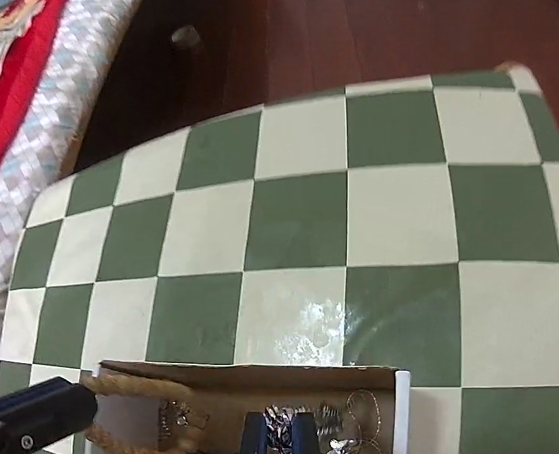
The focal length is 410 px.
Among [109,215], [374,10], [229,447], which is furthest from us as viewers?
[374,10]

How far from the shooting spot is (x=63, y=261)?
372 millimetres

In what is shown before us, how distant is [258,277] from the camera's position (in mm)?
289

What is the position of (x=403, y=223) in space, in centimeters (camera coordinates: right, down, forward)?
(8.5, -0.5, 27.2)

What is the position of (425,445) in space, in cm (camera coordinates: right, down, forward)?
(8.8, 12.4, 20.2)

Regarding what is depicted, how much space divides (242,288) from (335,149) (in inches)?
5.17

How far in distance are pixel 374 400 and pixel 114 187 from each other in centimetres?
31.6

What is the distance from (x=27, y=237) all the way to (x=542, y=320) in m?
0.507

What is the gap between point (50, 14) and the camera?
681mm

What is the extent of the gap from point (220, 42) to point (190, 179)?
3.452 ft

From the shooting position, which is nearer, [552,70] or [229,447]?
[229,447]

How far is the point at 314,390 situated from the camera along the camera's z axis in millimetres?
236

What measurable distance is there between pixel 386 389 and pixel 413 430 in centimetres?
3.1

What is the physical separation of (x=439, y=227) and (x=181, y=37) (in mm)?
1270

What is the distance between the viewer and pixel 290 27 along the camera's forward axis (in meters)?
1.154

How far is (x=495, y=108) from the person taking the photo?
293mm

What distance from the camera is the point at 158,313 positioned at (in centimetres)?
30.4

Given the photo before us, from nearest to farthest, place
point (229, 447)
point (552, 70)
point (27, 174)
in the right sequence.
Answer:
point (229, 447)
point (27, 174)
point (552, 70)

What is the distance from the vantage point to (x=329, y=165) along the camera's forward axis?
31.4 cm

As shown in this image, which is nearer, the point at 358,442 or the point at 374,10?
the point at 358,442

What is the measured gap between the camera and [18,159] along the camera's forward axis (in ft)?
1.646

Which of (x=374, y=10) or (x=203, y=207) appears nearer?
(x=203, y=207)

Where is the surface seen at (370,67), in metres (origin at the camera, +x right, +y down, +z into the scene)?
(0.224, -0.416, 0.968)
